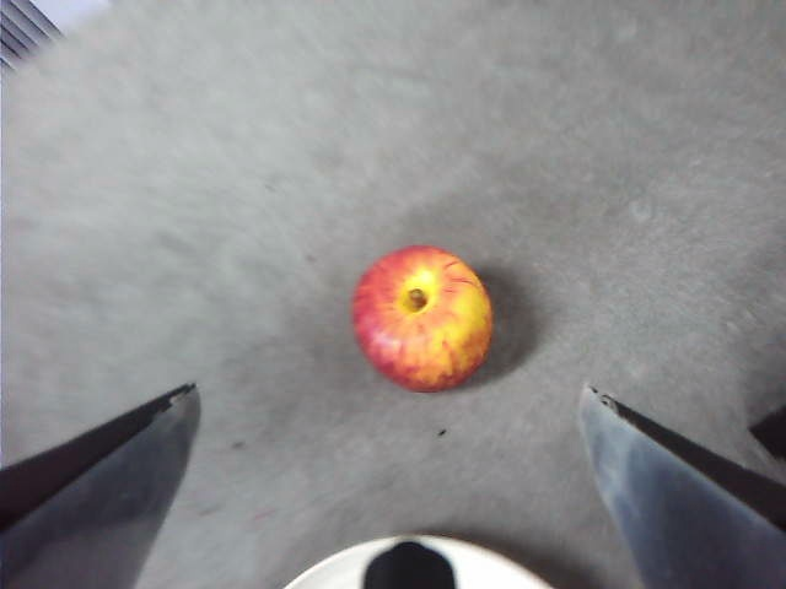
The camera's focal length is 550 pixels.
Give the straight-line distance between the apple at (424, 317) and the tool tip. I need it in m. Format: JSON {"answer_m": 0.124}
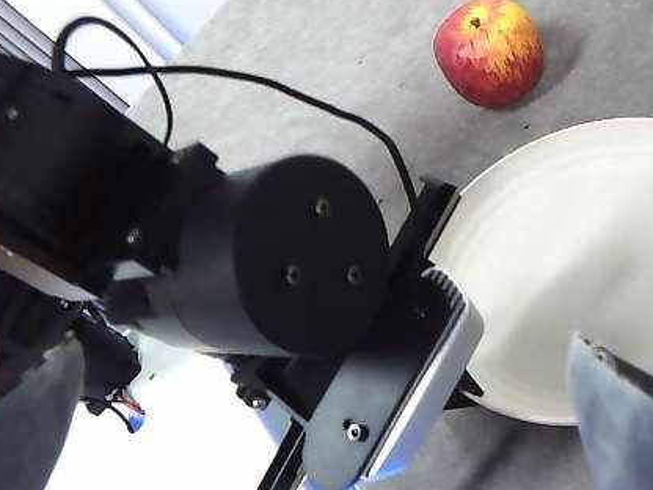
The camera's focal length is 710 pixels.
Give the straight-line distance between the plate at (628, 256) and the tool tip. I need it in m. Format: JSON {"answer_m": 0.311}
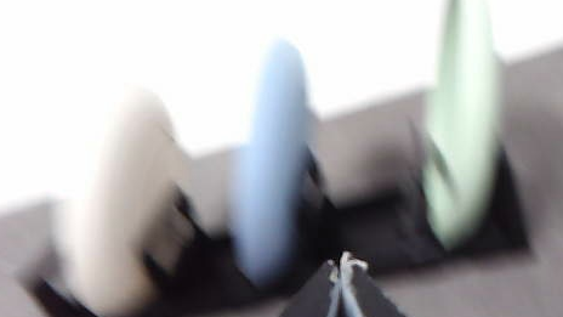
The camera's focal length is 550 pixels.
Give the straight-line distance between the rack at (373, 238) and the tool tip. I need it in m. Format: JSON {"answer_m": 0.352}
